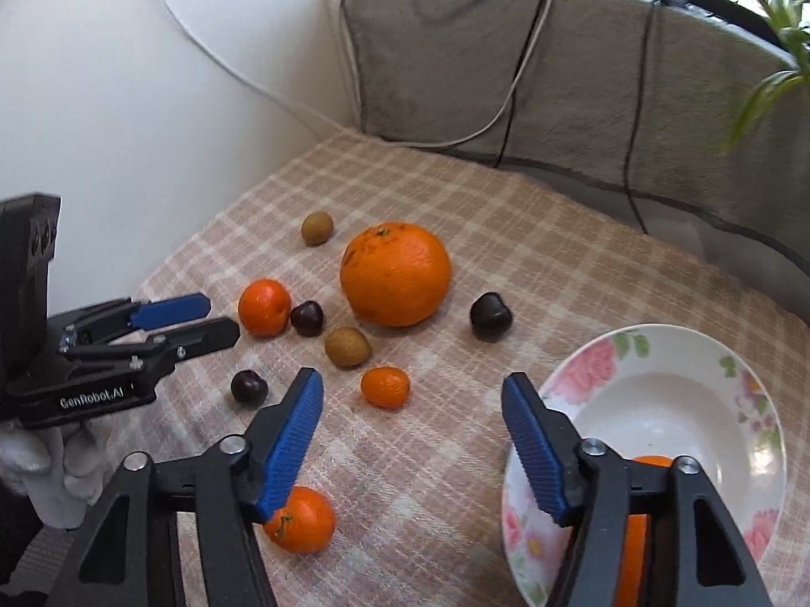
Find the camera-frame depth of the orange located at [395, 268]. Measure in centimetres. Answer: It's 20.4 cm away.
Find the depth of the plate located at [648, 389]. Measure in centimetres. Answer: It's 16.2 cm away.
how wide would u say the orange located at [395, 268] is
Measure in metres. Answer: I'd say 0.069 m.
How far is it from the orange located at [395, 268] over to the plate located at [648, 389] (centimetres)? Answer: 16.7 cm
